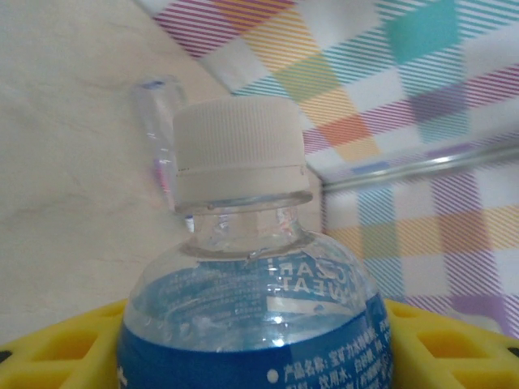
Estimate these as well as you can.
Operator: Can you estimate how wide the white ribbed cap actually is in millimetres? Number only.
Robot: 34
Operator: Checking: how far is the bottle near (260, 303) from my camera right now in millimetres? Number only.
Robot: 62
